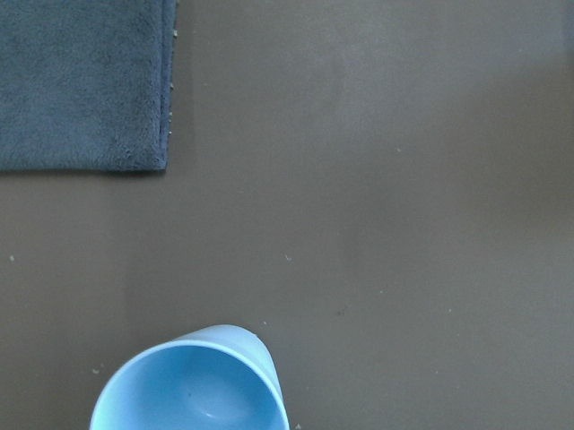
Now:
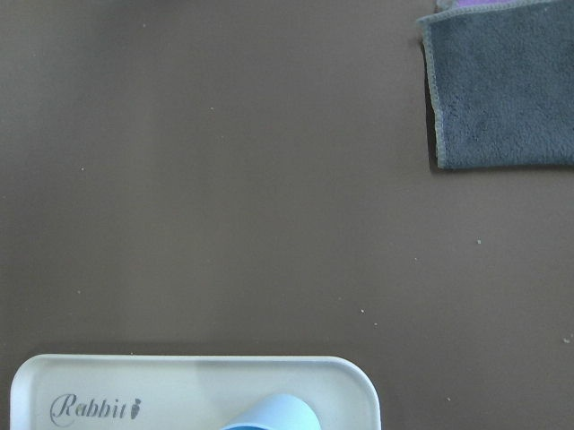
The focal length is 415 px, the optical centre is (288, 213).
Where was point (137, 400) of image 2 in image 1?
out of view
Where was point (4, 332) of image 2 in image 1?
out of view
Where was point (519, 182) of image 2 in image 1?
[59, 188]
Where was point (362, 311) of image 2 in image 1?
out of view
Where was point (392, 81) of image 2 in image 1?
out of view
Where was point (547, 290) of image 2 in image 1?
[78, 314]
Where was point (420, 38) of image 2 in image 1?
out of view
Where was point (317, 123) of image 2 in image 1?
out of view
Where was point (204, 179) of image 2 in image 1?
out of view
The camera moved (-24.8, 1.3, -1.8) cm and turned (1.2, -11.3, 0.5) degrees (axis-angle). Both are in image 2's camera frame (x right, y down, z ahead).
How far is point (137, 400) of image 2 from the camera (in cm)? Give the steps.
In image 1: out of view, so can't triangulate
Depth ≈ 33.7 cm
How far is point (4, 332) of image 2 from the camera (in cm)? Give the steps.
In image 1: out of view, so can't triangulate
Depth ≈ 37.2 cm
